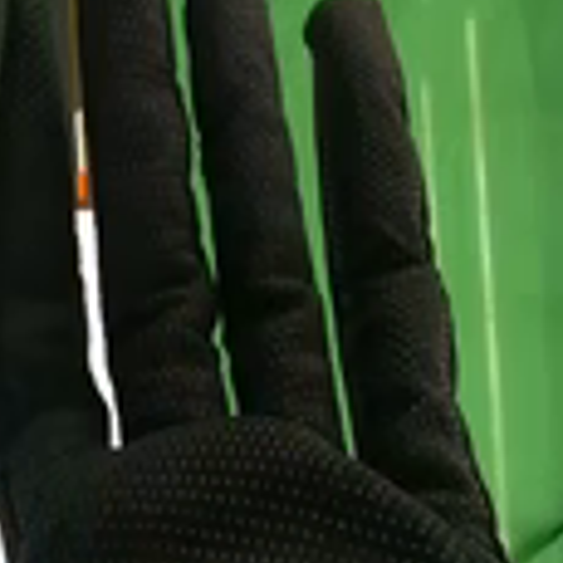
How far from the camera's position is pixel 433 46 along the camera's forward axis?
129.2 centimetres

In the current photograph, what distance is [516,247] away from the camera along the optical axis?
1.31m

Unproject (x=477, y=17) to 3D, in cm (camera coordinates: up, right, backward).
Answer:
(33.8, 43.9, -127.2)

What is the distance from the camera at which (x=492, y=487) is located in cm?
133.5

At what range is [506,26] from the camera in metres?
1.27

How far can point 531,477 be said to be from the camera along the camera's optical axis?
1328 millimetres

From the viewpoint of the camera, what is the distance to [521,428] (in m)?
1.33

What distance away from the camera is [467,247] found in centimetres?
132.4

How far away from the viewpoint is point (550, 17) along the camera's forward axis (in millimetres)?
1248

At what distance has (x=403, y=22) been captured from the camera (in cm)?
129.2
